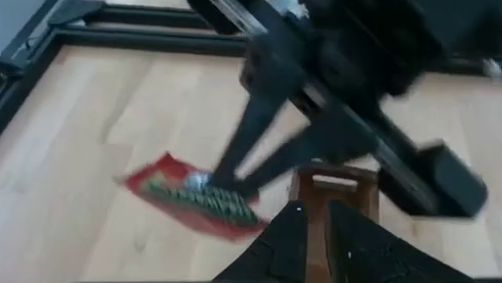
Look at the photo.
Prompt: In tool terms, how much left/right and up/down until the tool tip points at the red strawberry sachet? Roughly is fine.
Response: 42 millimeters left, 18 millimeters down

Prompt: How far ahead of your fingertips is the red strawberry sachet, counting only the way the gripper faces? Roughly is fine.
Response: approx. 31 millimeters

